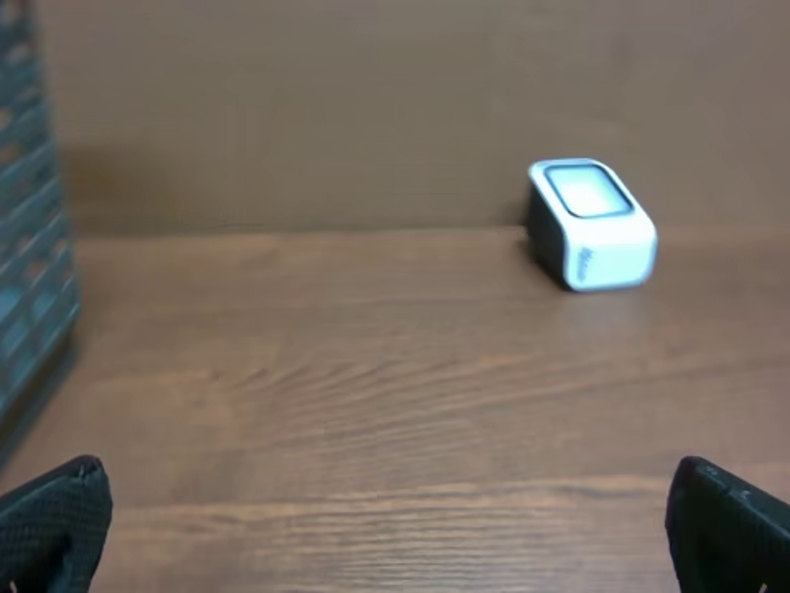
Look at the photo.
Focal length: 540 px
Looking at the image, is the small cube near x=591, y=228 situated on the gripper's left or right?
Right

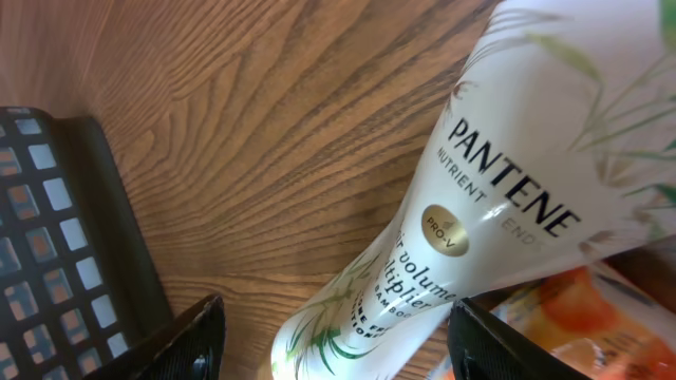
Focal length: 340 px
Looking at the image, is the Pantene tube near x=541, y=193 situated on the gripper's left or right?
Right

